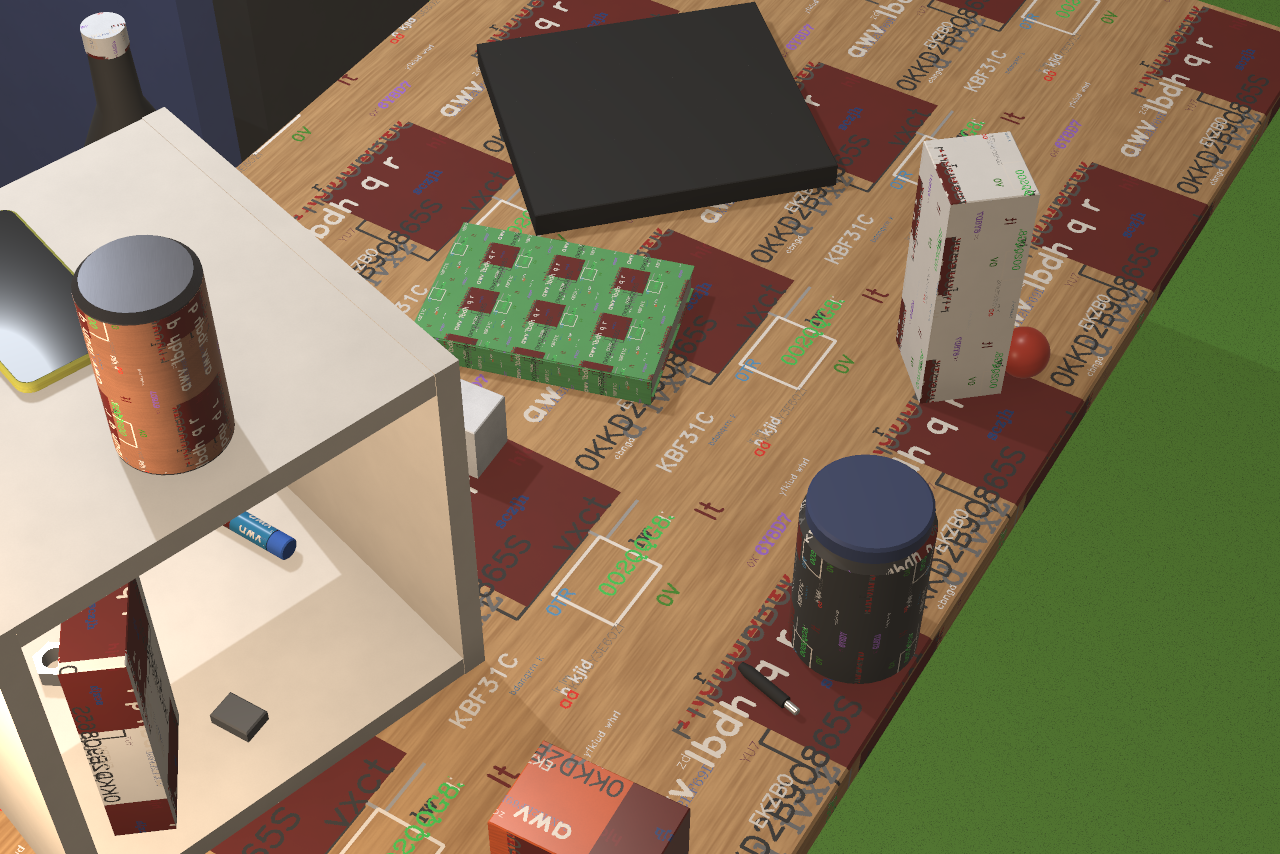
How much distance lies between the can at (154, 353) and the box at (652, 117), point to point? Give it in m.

Somewhere around 0.78 meters.

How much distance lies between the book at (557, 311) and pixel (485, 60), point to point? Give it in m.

Somewhere around 0.33 meters.

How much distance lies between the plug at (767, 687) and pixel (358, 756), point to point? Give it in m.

Somewhere around 0.27 meters.

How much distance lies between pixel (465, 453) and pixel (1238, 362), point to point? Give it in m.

Somewhere around 1.89 meters.

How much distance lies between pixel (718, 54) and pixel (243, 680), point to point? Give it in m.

Somewhere around 0.75 meters.

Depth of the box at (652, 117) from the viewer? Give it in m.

It's roughly 1.72 meters from the lens.

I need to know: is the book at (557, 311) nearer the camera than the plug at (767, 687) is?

nope

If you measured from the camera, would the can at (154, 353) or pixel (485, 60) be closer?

The can at (154, 353) is closest.

